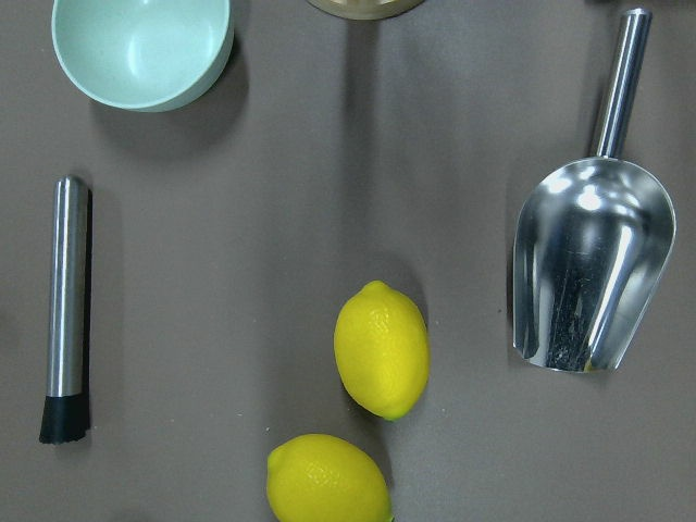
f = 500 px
**Can you tell how far pixel (220, 482) is from the camera (inches)? Answer in JSON.**
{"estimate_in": 15.4}

**For this image, determine the depth of pixel (260, 225). Give it in inches. Answer in JSON.**
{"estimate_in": 15.6}

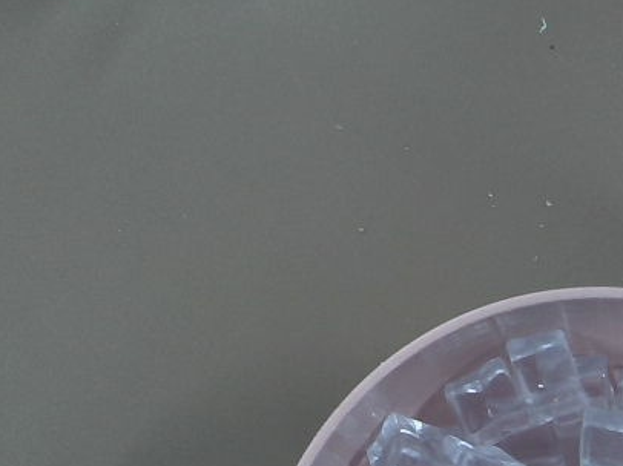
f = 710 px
**Can you tell how far pixel (37, 115) is from the camera (inches)? Answer in JSON.**
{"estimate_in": 13.4}

**For this image, determine the depth of pixel (309, 235). Give it in inches. Answer in JSON.**
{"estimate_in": 12.3}

